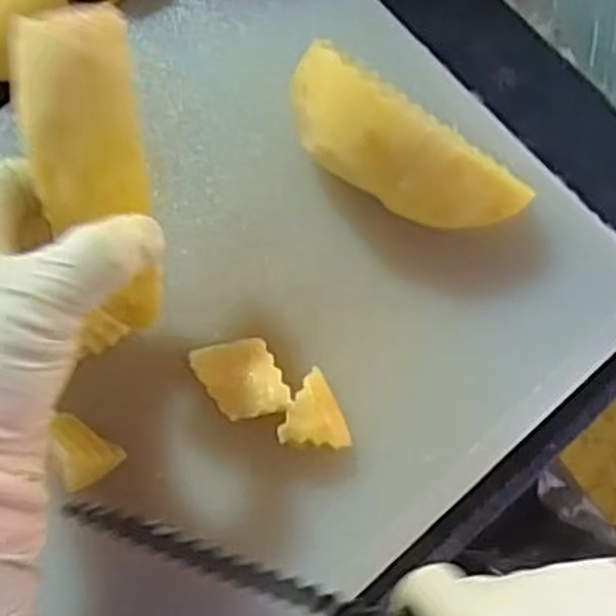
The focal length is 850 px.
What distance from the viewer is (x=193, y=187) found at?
40.2 cm

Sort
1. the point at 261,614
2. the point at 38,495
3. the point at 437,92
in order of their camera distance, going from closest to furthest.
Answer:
the point at 38,495 < the point at 261,614 < the point at 437,92

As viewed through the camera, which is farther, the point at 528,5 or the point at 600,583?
the point at 528,5

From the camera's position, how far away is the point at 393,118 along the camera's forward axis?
0.34 metres

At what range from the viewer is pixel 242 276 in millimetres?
394

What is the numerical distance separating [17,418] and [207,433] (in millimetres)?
123

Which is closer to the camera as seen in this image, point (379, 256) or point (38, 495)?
point (38, 495)

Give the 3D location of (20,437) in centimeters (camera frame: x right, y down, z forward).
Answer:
(-9.2, 4.2, 27.0)

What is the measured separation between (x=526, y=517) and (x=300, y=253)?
16.9cm

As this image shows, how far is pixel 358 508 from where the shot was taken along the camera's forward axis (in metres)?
0.37

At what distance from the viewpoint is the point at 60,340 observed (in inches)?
10.76

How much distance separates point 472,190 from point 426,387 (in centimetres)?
8.7

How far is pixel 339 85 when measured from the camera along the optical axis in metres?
0.34

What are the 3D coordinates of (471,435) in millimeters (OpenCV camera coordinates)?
(73, 57, 371)

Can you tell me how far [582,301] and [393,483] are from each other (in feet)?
0.38

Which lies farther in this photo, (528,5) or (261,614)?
(528,5)

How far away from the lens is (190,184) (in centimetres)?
40.3

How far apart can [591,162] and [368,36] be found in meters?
0.12

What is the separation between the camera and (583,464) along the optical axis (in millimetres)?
909

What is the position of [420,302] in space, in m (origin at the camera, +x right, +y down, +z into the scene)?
(0.051, -0.002, 0.384)

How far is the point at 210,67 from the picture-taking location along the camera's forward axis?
0.41 meters

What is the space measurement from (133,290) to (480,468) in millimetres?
170

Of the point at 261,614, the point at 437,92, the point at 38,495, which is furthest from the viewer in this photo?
the point at 437,92
